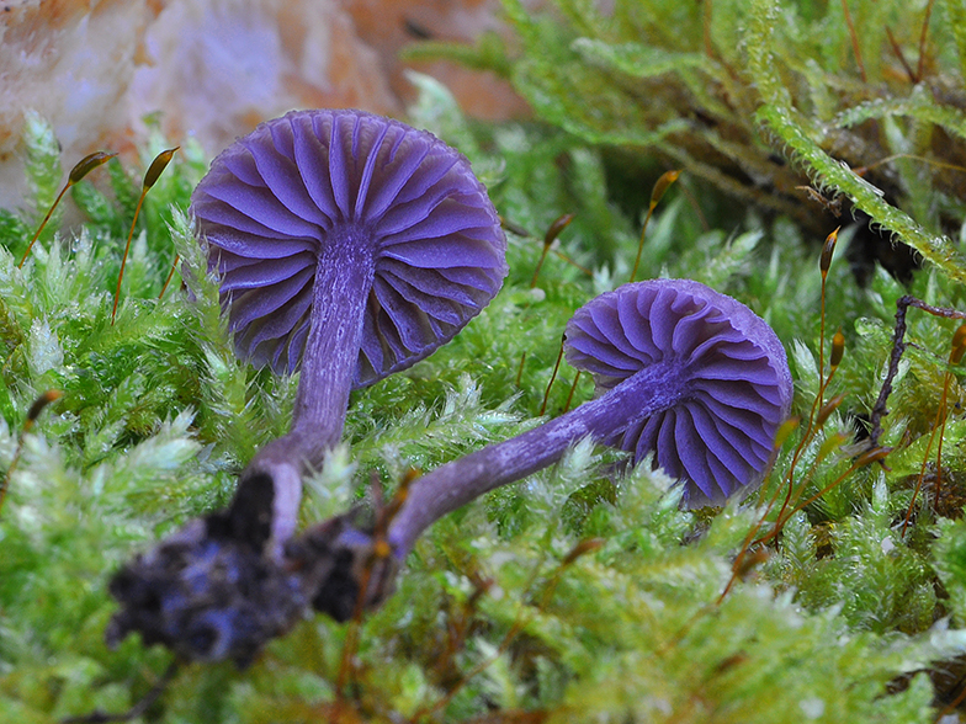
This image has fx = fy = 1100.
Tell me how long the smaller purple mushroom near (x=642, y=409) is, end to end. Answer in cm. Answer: 4.3 cm
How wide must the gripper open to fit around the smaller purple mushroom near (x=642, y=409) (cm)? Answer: 1.8 cm
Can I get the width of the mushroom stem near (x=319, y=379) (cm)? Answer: 0.4 cm
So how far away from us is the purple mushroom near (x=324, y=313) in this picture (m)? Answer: 0.089 m
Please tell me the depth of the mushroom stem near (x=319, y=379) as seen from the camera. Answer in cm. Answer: 8.6 cm
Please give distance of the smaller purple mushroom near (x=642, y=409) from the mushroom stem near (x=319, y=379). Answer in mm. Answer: 27 mm
